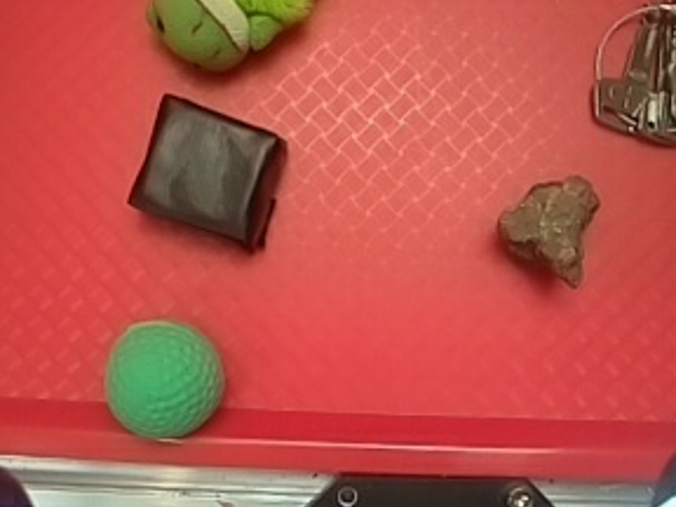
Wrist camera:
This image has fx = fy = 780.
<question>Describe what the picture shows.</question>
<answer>A red textured tray holds a green dimpled ball, a dark square packet, a brown rocky lump, a green toy-like object and a metallic object, with part of a gripper or machine at the bottom edge.</answer>
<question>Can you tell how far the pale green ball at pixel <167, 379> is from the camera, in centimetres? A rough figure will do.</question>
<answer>Its depth is about 26 cm.</answer>
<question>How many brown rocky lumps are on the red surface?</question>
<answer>There is one brown rocky lump.</answer>
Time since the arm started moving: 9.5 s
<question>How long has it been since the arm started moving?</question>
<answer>It has been 9.5 seconds since the arm started moving.</answer>
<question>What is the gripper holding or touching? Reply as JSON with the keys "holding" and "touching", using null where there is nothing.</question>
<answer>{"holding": null, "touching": null}</answer>
